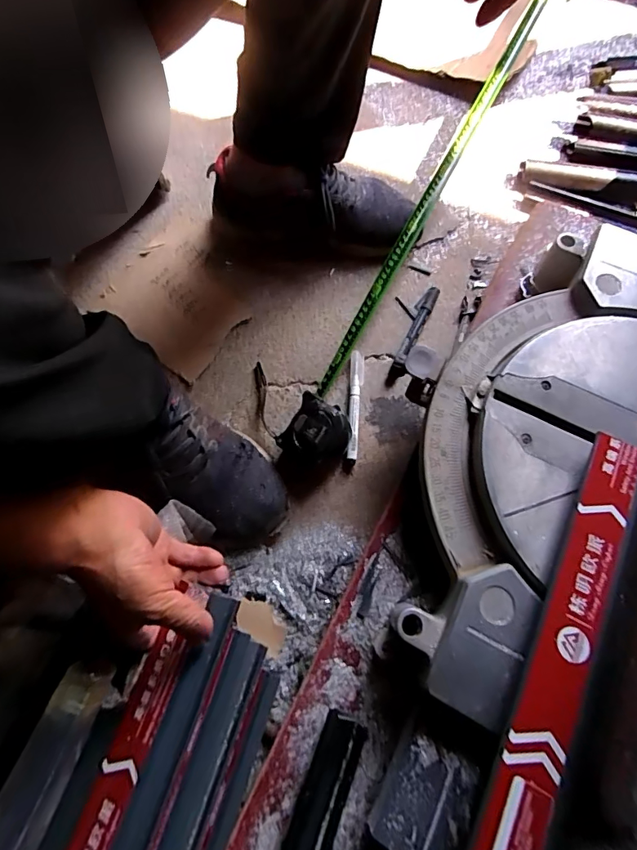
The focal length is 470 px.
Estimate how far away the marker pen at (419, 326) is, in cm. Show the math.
Edge pixels: (434, 286), (398, 364)
True size parallel to the image plane: about 10.5 cm
Size in the image = sqrt((434 - 398)^2 + (364 - 286)^2) = 86 px
Depth = focal length * true size / size in the image = 470 * 10.5 / 86 = 57.4 cm
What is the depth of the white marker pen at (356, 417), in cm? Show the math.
Edge pixels: (357, 350), (352, 467)
True size parallel to the image plane: about 13.4 cm
Size in the image = sqrt((357 - 352)^2 + (467 - 350)^2) = 117 px
Depth = focal length * true size / size in the image = 470 * 13.4 / 117 = 53.8 cm
